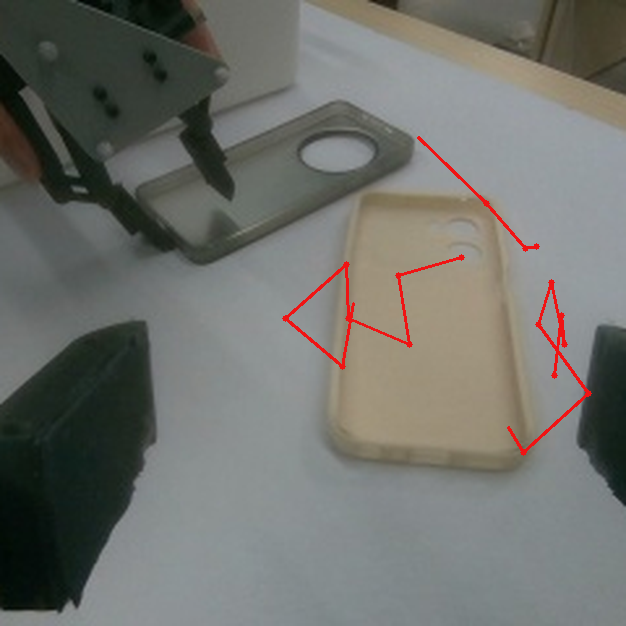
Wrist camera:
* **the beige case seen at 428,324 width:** 8.4 cm
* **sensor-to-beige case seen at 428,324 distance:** 26.8 cm
